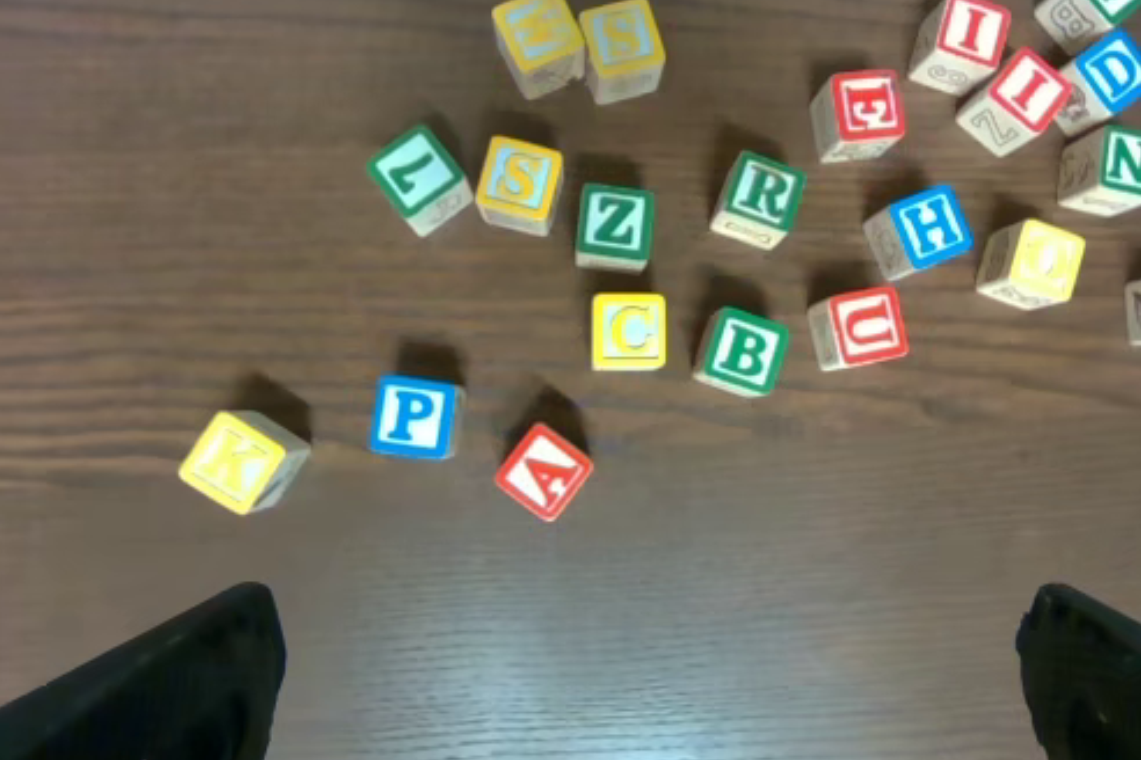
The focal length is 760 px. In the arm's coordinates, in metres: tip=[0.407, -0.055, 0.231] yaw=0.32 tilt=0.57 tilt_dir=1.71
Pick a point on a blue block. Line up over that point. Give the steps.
Blue block: pixel (416, 411)
Spot straight below the gripper: (579, 492)
Error right in the picture ≈ -0.066 m
Error up in the picture ≈ 0.033 m
Picture right, in the arm's axes = (cos(yaw), sin(yaw)) = (cos(0.32), sin(0.32)) = (0.949, 0.315)
Picture up, in the arm's axes = (-sin(yaw), cos(yaw)) = (-0.315, 0.949)
Move = error right · picture right + error up · picture up = -0.066 · (0.949, 0.315) + 0.033 · (-0.315, 0.949) = (-0.073, 0.011) m
Target = tip + move = (0.407, -0.055) + (-0.073, 0.011) = (0.334, -0.044) m
Distance to move = √((-0.073)² + 0.011²) = 0.074 m
Already lined up (within 0.02 m)? 0.074 ≥ 0.02, so no
